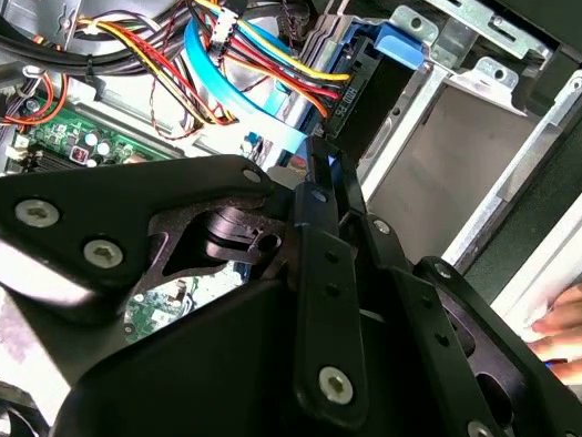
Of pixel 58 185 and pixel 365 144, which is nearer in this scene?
pixel 58 185

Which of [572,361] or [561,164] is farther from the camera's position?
[572,361]

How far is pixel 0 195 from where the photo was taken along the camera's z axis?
69 mm

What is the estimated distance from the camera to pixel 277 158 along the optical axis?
19.1 cm

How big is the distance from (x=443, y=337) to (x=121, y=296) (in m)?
0.06

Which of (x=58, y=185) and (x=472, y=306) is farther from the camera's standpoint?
(x=472, y=306)

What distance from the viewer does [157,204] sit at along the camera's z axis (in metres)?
0.09

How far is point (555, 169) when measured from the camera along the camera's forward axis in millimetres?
153

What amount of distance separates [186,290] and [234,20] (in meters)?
0.26

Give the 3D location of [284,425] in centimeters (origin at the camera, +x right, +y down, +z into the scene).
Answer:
(-0.1, 2.9, 6.4)

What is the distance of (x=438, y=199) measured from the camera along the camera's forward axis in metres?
0.24

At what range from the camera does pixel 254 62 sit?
0.500 feet

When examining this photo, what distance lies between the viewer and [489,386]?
103mm

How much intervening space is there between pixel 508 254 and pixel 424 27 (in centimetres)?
9.0

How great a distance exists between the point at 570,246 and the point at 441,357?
36.0cm

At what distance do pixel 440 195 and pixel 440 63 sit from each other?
9.9cm

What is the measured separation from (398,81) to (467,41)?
0.093 feet

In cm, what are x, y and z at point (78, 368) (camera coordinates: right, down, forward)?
(-3.1, 2.2, 6.5)

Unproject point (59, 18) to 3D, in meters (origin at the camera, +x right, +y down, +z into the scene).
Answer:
(-0.124, -0.107, 0.229)

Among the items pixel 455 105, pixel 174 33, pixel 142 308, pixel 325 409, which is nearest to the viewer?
pixel 325 409

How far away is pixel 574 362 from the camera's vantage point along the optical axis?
1.205ft

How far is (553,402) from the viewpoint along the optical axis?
3.49 inches

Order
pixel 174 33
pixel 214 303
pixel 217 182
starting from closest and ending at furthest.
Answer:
pixel 214 303 → pixel 217 182 → pixel 174 33
